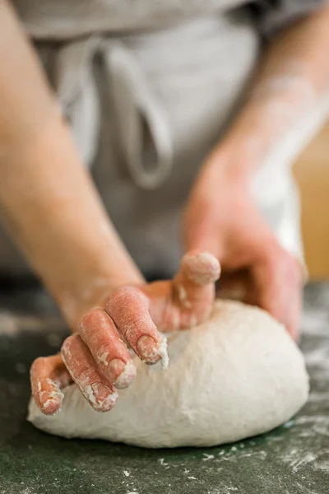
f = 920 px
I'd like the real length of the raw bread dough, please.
22.0 cm
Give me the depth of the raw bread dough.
73.6 cm
